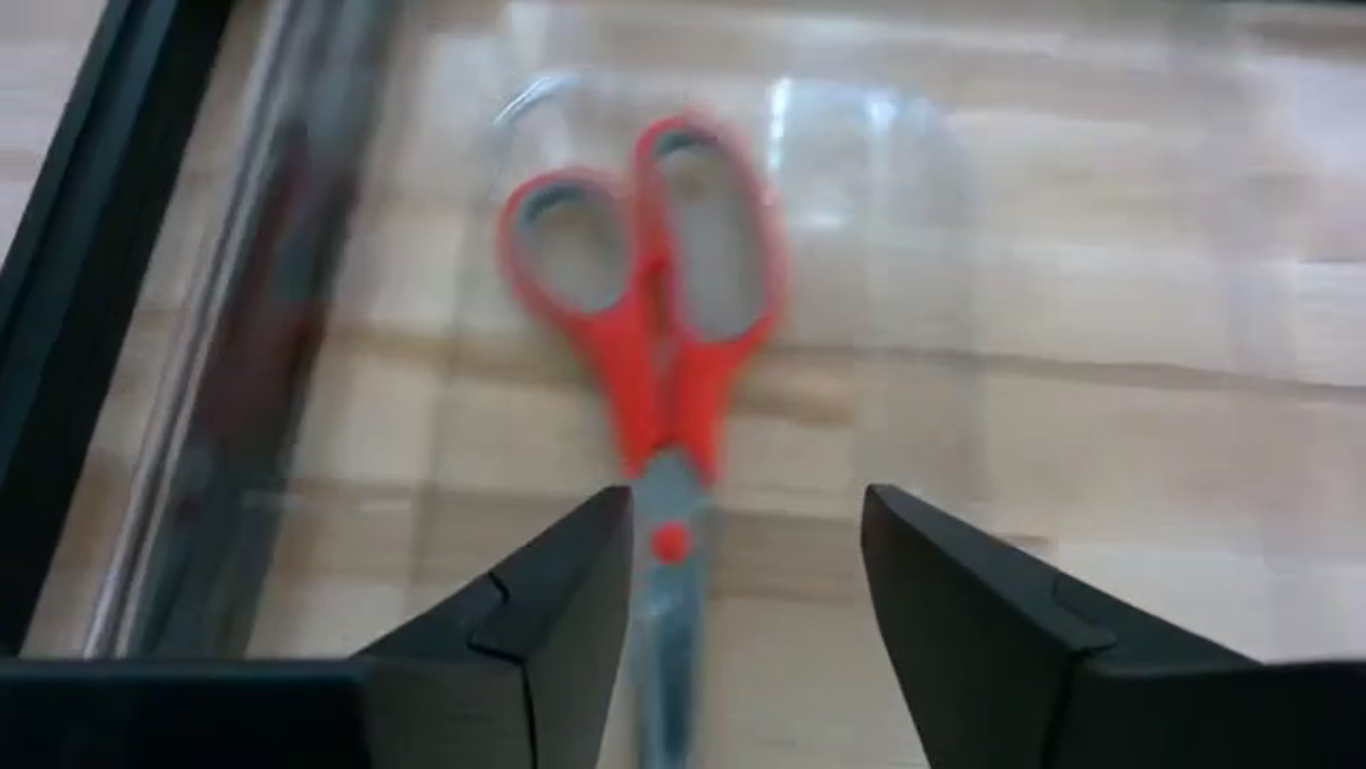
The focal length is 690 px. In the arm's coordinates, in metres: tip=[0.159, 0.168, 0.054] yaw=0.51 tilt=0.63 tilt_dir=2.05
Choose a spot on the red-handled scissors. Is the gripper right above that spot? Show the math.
Red-handled scissors: pixel (649, 300)
Where the gripper would land: (726, 540)
Gap right in the image ≈ -0.020 m
Gap up in the image ≈ 0.063 m
Image right, in the arm's axes = (cos(yaw), sin(yaw)) = (cos(0.51), sin(0.51)) = (0.873, 0.488)
Image up, in the arm's axes = (-sin(yaw), cos(yaw)) = (-0.488, 0.873)
Move = gap right · image right + gap up · image up = -0.020 · (0.873, 0.488) + 0.063 · (-0.488, 0.873) = (-0.048, 0.045) m
New position = tip + move = (0.159, 0.168) + (-0.048, 0.045) = (0.111, 0.213) m
Length of the move = √((-0.048)² + 0.045²) = 0.066 m
Lined up (within 0.02 m)? 0.066 ≥ 0.02, so no
